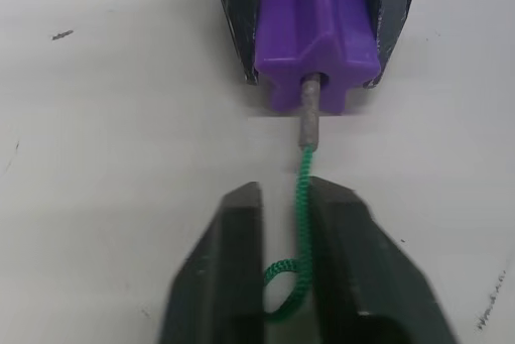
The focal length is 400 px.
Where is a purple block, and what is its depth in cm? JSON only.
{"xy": [313, 28], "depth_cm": 9.4}
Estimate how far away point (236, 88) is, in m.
0.119
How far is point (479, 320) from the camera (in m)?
0.084
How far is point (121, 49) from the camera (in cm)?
12.9
